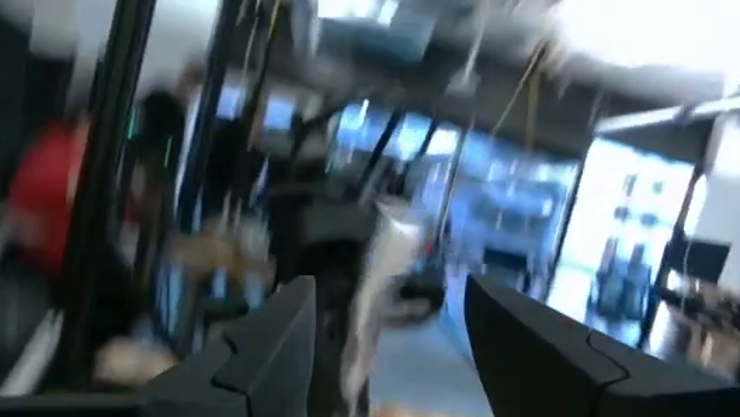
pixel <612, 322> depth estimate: 4.2 m
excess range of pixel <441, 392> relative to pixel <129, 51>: 2.3 m
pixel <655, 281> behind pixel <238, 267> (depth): 2.4 m
